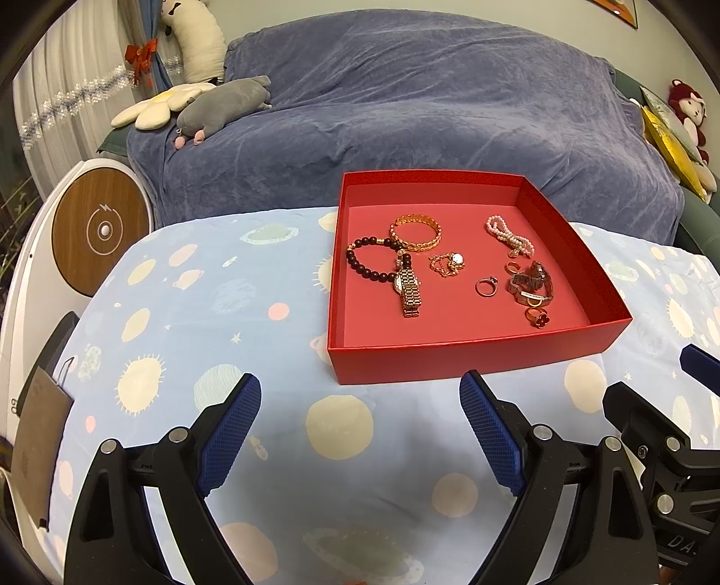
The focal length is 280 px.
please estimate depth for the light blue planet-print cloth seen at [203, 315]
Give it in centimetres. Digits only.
24.5
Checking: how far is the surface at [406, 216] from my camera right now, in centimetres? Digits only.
30.9
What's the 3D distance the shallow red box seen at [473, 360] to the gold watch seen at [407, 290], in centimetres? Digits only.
8.3
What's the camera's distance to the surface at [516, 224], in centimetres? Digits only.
30.4
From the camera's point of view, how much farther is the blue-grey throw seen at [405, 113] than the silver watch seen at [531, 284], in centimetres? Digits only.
46.5
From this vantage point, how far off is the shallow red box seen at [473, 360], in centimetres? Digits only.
16.8
